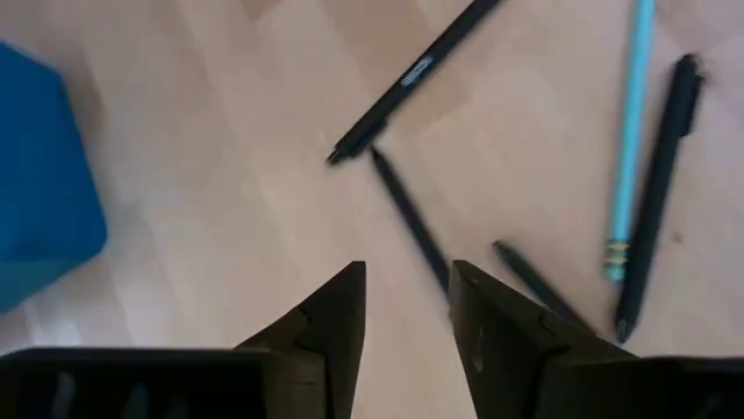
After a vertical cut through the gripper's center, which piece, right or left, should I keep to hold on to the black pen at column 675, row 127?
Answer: Right.
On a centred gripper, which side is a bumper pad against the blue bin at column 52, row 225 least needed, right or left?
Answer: Right.
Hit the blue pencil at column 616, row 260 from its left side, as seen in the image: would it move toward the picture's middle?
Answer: No.
